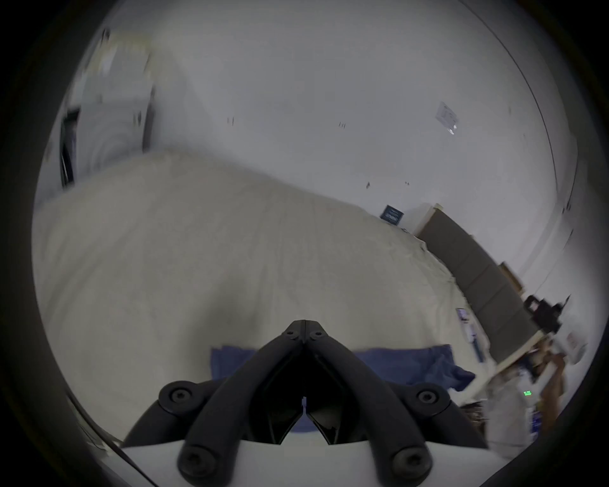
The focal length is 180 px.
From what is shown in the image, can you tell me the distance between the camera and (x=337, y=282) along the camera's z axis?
0.467 meters

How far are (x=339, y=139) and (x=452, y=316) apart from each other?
113.9 centimetres

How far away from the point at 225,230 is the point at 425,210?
144.5cm

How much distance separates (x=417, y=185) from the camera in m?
1.115

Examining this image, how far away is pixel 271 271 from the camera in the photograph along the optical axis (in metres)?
0.391

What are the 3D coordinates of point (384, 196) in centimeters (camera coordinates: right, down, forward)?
(56.8, -34.2, 117.7)

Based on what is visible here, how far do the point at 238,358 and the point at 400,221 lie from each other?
142.9 cm

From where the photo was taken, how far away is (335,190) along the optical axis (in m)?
1.155

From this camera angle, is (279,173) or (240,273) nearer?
(240,273)

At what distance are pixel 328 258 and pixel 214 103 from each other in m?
1.111

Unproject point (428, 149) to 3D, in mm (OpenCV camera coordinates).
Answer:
(859, -662, 950)

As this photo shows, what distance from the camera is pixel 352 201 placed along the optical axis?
1.203m

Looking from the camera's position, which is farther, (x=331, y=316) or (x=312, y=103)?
(x=312, y=103)

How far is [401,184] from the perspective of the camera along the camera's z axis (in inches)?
44.04

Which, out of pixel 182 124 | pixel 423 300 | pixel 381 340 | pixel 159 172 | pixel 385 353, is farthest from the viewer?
pixel 182 124

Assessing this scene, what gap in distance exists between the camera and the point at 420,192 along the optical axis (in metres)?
1.146

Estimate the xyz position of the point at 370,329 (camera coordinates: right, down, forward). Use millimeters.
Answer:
(161, 209, 389)

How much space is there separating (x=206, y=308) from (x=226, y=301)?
0.039 meters

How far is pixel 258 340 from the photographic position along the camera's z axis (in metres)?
0.263

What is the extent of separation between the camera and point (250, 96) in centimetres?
77.5

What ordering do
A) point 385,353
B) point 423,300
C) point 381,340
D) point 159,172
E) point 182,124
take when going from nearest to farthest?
1. point 385,353
2. point 381,340
3. point 159,172
4. point 423,300
5. point 182,124

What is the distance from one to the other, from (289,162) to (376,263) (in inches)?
31.21

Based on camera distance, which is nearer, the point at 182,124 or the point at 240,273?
the point at 240,273
